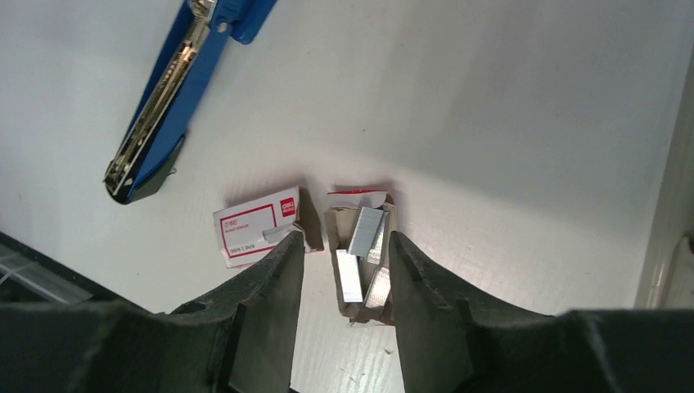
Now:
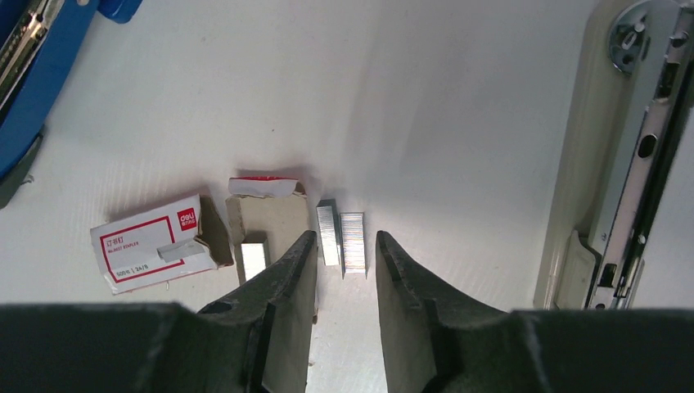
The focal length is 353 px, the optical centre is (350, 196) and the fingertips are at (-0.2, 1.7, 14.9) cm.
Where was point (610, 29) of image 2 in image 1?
out of view
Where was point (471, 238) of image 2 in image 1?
[559, 240]
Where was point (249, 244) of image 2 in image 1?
[342, 249]
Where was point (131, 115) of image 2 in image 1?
[248, 119]
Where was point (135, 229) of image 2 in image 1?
[246, 214]
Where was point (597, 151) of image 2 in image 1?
out of view
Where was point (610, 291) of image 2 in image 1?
out of view
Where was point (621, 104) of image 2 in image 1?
out of view
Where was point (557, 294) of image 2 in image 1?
[662, 306]
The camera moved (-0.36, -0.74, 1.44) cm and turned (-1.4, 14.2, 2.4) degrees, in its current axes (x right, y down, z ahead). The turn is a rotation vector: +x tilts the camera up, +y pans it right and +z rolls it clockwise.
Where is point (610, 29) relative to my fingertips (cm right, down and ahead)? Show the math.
Same point in image 1: out of view, so can't triangulate
Estimated depth ~ 13.9 cm
Right of the camera ~ 10.4 cm
Down from the camera ~ -6.7 cm
From the fingertips = (right, down, depth) - fingertips = (10.4, -6.7, 13.9) - (-0.2, 1.7, 14.9) = (10.6, -8.4, -1.0) cm
Between the fingers? no
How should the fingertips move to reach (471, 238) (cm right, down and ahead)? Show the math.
Same point in image 1: (559, 240)
Lens distortion: small, but the parallax is too slight for a reliable depth
Estimated depth ~ 17.8 cm
Right of the camera = (x - centre x) * depth / focal length = (471 - 350) * 17.8 / 353 = 6.1 cm
Down from the camera = (y - centre y) * depth / focal length = (238 - 196) * 17.8 / 353 = 2.1 cm
From the fingertips = (right, down, depth) - fingertips = (6.1, 2.1, 17.8) - (-0.2, 1.7, 14.9) = (6.3, 0.4, 2.9) cm
Between the fingers? no
